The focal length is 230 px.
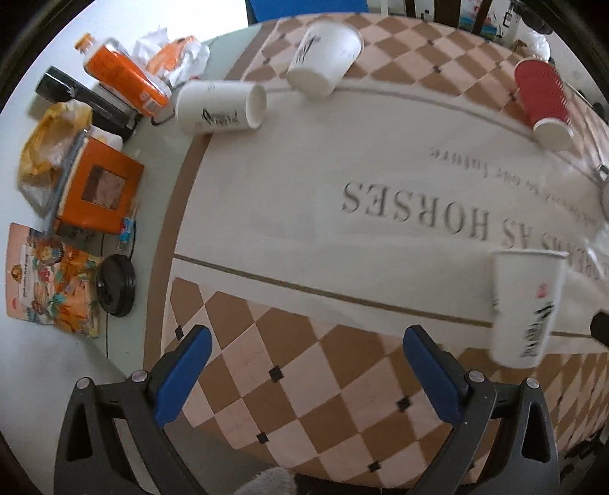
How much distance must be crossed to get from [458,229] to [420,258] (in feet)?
0.151

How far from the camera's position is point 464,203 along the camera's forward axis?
173 millimetres

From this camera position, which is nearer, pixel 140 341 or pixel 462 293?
pixel 462 293

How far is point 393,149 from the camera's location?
194 millimetres

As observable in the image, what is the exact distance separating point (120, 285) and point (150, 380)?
9.90 inches

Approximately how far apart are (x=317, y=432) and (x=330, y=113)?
1.056ft

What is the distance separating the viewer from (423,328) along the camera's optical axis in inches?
6.68

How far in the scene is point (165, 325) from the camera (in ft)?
0.752

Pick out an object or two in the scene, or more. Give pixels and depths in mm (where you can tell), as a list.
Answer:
- orange box [99,190]
- black lid [116,285]: 235 mm
- orange bottle [122,80]
- red ribbed cup [544,101]

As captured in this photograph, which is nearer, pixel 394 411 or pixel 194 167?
pixel 394 411

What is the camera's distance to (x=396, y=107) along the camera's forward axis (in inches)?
7.81

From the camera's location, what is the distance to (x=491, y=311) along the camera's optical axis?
0.509ft

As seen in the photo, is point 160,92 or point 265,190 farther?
point 160,92

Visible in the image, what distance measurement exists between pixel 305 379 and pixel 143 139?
43.5 centimetres

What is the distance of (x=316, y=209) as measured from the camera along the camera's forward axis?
204 millimetres

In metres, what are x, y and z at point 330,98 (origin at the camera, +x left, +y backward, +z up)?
(-0.028, -0.217, 0.178)

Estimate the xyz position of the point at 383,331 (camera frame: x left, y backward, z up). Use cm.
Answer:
(-6.4, -17.8, -6.0)

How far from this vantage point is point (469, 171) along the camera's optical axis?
0.174 meters
